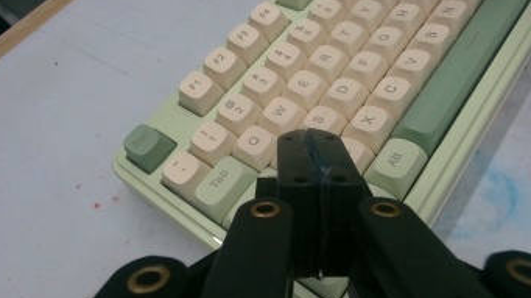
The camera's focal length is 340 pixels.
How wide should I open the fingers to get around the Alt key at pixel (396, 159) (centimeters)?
Maybe 1.5 cm.

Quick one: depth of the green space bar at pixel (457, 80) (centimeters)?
Depth: 14.5 cm.

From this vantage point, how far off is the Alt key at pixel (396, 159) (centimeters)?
Estimated at 13.2 cm.

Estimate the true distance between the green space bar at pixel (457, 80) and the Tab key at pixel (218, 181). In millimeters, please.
They're about 111 mm apart.

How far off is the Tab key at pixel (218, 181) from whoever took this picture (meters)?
The camera is 0.143 m from the Tab key at pixel (218, 181).

